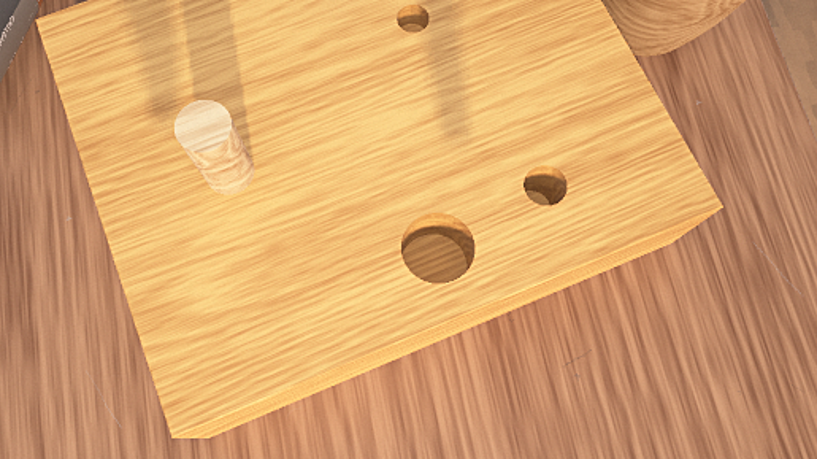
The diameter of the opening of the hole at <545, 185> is 14 mm.
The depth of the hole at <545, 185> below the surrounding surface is 22 mm.
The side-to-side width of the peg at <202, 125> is 17 mm.
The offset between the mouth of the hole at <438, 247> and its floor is 22 mm.
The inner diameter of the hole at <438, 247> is 24 mm.
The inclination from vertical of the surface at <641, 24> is 10 deg.
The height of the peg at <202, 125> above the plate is 32 mm.
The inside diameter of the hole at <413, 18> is 12 mm.
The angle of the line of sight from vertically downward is 19 deg.
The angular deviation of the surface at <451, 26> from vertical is 90 deg.
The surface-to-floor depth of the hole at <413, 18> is 11 mm.
